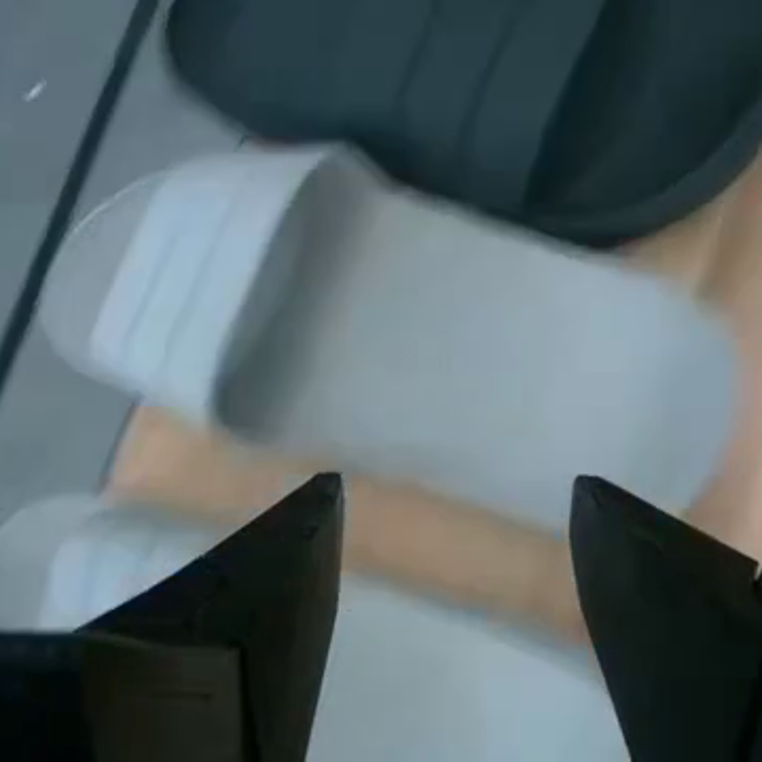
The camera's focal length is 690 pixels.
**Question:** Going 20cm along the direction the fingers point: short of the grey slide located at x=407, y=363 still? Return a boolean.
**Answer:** false

